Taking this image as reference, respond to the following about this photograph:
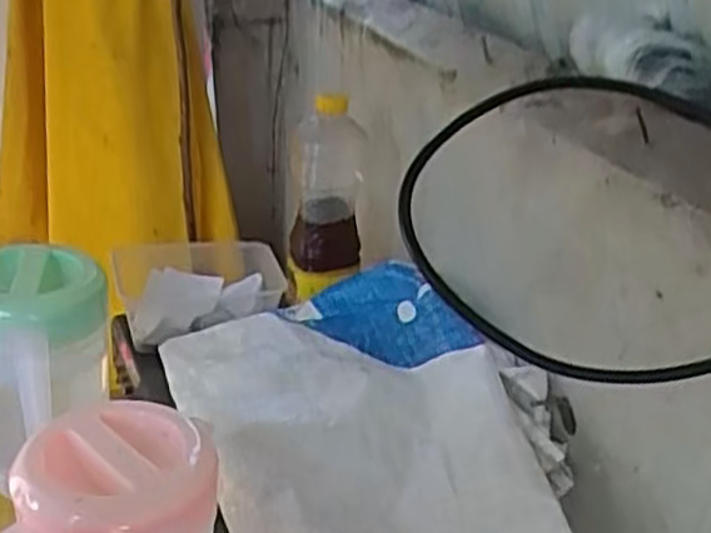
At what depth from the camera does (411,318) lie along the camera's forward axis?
0.818 m

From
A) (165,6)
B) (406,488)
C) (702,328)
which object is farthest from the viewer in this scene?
(165,6)

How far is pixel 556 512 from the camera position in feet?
2.109

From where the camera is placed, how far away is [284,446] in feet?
2.374

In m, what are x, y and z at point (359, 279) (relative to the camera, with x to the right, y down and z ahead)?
(0.004, 0.013, 0.865)

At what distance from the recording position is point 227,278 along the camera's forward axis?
3.206ft

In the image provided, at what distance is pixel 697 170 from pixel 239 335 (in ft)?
1.464

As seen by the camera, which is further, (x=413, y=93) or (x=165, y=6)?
(x=165, y=6)

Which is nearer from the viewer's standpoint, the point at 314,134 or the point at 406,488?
the point at 406,488

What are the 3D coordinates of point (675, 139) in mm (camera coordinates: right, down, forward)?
(210, -83, 602)

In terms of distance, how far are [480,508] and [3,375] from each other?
15.99 inches

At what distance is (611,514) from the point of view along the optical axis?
0.686m

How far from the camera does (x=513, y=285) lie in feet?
2.390

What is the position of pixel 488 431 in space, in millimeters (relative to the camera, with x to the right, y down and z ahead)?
(106, 131, 709)

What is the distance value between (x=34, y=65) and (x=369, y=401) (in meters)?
0.672

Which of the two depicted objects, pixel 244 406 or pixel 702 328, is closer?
pixel 702 328

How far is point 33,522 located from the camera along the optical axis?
0.523 metres

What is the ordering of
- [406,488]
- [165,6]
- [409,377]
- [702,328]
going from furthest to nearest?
[165,6] → [409,377] → [406,488] → [702,328]

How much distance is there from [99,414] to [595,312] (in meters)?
0.356

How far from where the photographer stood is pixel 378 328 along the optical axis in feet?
2.735

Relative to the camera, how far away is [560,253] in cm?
69.3

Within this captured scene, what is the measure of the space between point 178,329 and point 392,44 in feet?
1.140

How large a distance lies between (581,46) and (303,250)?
342 mm
